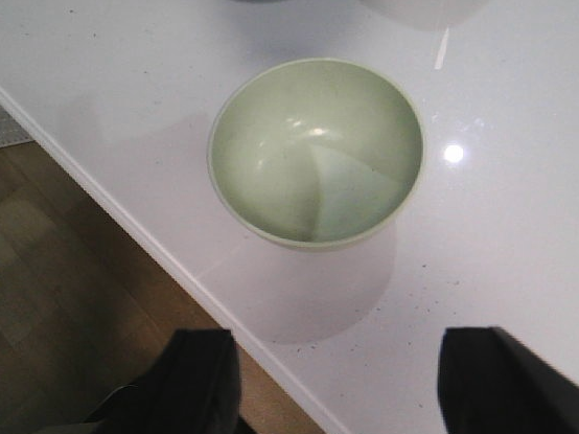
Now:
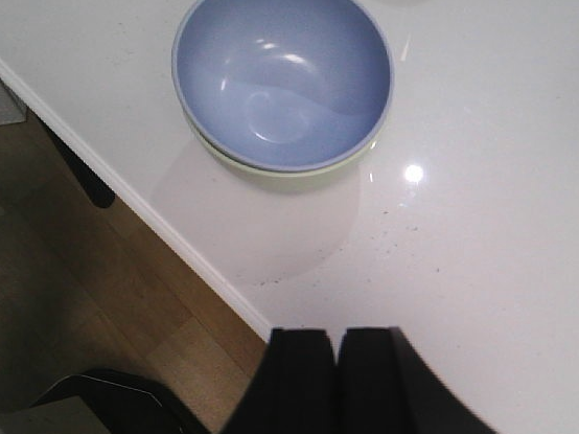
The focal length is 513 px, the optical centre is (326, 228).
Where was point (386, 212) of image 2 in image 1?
[425, 266]
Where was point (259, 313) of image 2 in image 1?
[298, 381]
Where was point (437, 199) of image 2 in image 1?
[479, 249]
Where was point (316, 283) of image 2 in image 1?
[354, 348]
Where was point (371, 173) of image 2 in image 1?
[408, 222]
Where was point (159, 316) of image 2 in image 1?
[205, 322]
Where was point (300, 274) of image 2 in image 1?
[338, 338]
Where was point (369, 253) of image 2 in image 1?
[409, 313]
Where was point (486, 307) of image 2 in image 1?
hidden
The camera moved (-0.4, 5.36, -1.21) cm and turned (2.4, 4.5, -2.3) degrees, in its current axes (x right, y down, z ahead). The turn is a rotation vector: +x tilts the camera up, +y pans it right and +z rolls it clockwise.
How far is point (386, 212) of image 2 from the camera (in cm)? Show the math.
Match in image 1: (425, 266)
Lens distortion: small
With the camera's turn undone = (425, 266) rotated by (-2.4, -4.5, 2.3) degrees = (382, 290)
Disparity in y = 290 - 212 = 78 px
Pixels from centre = 290 - 228 = 62 px
Depth = (focal length · move down - pixels from centre · move ahead) / disparity = (513 · 5.36 - 62 · (-1.21)) / 78 = (2749.68 - (-75.02)) / 78 = 2824.7 / 78 = 36.2 cm
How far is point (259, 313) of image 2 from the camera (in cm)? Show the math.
Match in image 1: (298, 381)
Lens distortion: small
With the camera's turn undone = (298, 381) rotated by (-2.4, -4.5, 2.3) degrees = (250, 404)
Disparity in y = 404 - 313 = 91 px
Pixels from centre = 404 - 228 = 176 px
Depth = (focal length · move down - pixels from centre · move ahead) / disparity = (513 · 5.36 - 176 · (-1.21)) / 91 = (2749.68 - (-212.96)) / 91 = 2962.64 / 91 = 32.6 cm
